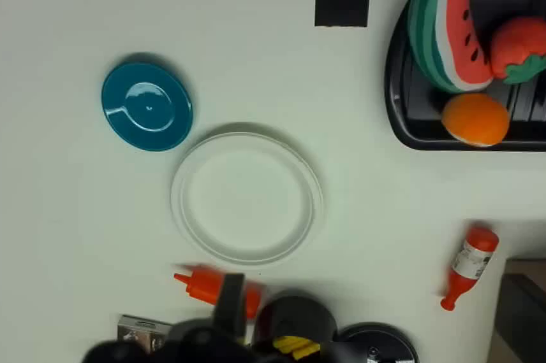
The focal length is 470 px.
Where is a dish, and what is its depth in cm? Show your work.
Position in the image: (147, 105)
Edge pixels: (102, 106), (192, 106)
Apparent size = 192 − 102 = 90 px
True size ≈ 9.9 cm
Depth = focal length × true size ÷ apparent size = 470 × 9.9 ÷ 90 = 51.7 cm
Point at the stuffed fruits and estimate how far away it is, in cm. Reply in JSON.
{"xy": [523, 46], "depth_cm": 39.8}
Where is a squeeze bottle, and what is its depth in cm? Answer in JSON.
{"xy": [208, 284], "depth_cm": 59.1}
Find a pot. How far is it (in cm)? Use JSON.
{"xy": [295, 317], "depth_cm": 57.0}
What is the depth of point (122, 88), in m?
0.493
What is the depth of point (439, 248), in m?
0.561
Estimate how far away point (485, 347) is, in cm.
63.0
